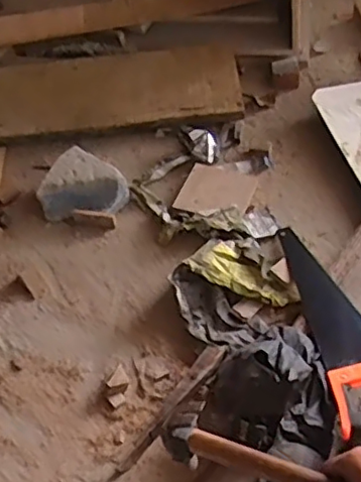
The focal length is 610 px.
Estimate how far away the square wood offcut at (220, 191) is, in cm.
110.5
